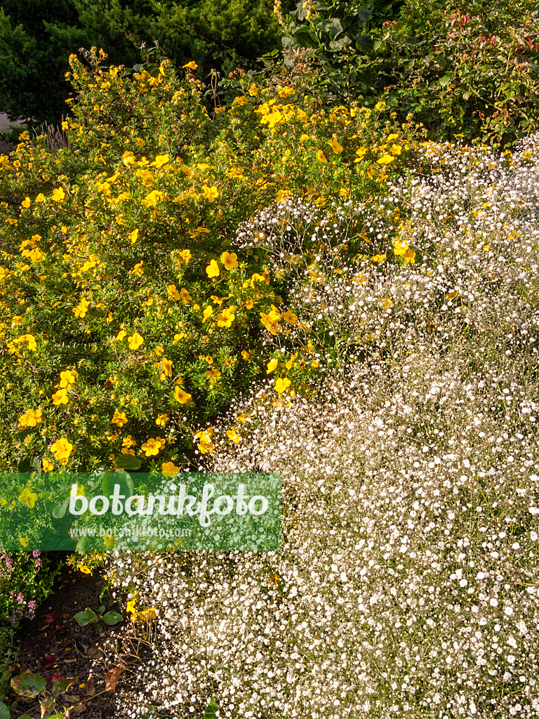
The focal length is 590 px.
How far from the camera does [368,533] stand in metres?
2.60

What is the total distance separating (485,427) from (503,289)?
1053 millimetres

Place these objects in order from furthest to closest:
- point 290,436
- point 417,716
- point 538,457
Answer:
point 290,436 > point 538,457 > point 417,716

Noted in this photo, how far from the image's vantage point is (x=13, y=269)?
433 cm

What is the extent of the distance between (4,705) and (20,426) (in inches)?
54.9

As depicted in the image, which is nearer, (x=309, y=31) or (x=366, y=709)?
(x=366, y=709)

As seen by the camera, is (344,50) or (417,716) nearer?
(417,716)

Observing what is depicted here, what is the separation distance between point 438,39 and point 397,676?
5.37 metres

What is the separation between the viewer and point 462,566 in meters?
2.43

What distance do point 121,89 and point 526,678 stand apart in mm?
5494

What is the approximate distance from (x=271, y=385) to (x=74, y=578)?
5.32 feet

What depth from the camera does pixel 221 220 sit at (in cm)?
386

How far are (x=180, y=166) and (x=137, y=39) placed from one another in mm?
4273

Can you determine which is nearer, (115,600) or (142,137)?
(115,600)

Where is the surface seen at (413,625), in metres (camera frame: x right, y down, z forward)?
(0.57, 1.04, 2.31)

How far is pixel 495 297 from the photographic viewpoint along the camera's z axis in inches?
137

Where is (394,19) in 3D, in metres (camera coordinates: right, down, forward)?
(1.24, -3.38, 5.84)

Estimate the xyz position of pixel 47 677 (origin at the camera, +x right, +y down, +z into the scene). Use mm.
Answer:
(-1138, 1627, 3016)

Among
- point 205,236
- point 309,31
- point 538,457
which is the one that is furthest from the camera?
point 309,31

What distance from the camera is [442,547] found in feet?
7.71

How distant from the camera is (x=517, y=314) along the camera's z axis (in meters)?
3.35

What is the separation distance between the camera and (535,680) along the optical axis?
6.93 feet

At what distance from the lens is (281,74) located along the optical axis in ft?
19.3
